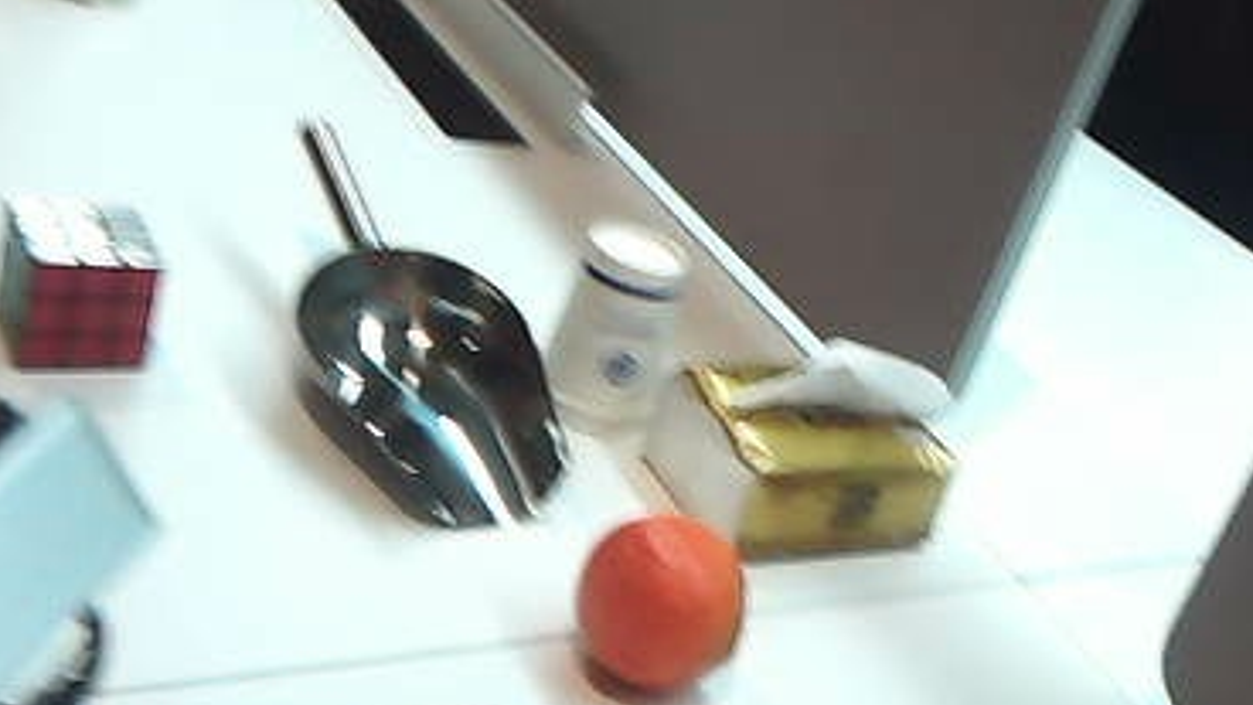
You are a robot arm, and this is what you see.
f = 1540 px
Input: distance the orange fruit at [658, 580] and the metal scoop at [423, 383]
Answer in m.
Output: 0.200 meters
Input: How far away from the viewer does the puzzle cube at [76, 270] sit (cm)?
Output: 70.0 centimeters
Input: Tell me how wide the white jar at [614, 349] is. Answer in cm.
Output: 5.8 centimeters
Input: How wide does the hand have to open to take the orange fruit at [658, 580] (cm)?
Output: 7.0 centimeters
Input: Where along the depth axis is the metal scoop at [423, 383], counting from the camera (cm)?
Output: 76.6 centimeters
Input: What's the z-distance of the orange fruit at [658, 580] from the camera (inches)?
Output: 25.1 inches
